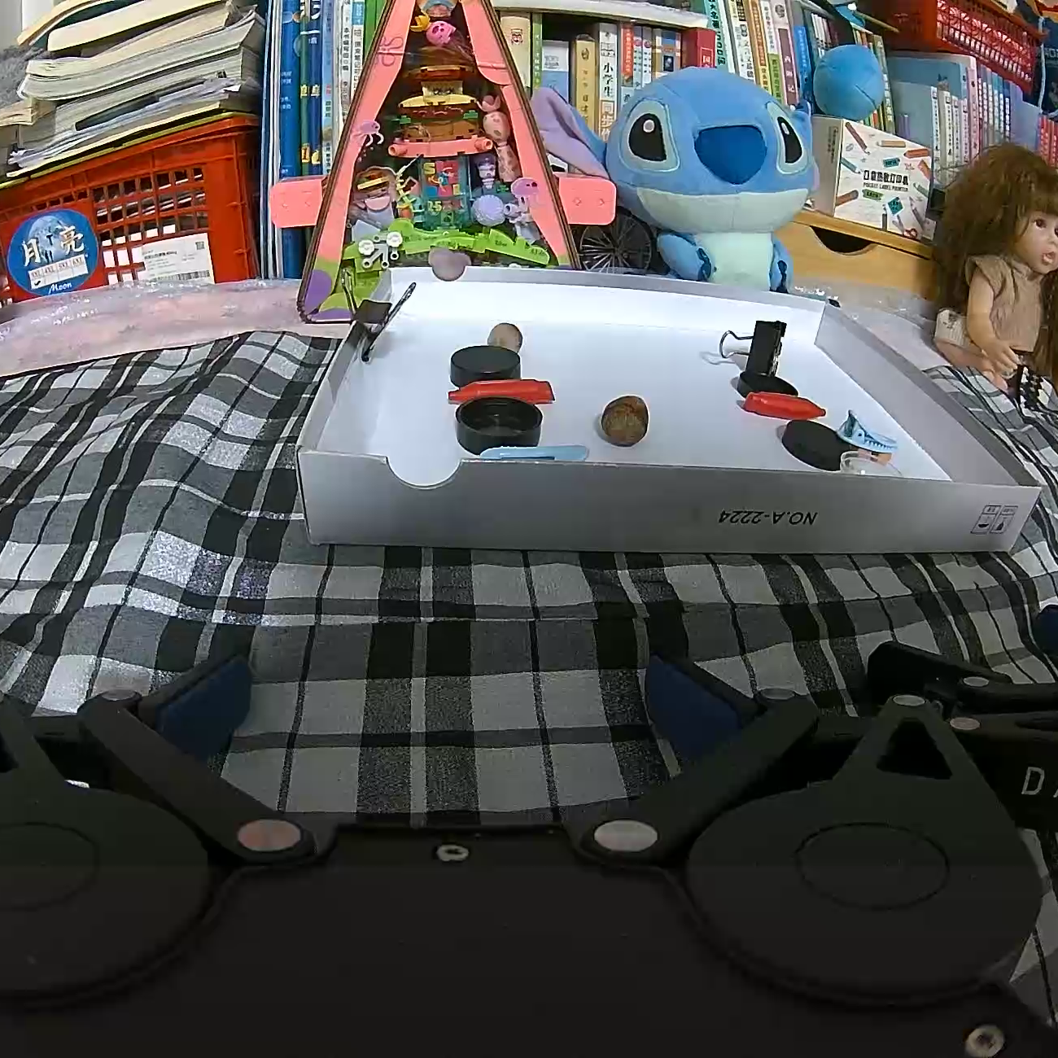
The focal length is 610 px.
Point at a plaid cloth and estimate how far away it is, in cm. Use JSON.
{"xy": [47, 505], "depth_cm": 20.6}
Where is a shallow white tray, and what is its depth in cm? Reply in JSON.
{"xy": [659, 512], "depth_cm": 17.8}
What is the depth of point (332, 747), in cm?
13.5
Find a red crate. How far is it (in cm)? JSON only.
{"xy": [122, 219], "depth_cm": 39.6}
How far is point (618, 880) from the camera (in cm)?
5.2
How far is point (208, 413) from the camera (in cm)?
24.5
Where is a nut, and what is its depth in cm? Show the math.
Pixel: (624, 421)
Endpoints: (620, 446), (628, 396)
Apparent size = √((628 - 620)² + (446 - 396)²) = 51 px
True size ≈ 2.1 cm
Distance from the camera = focal length × true size / apparent size = 610 × 2.1 / 51 = 25.1 cm
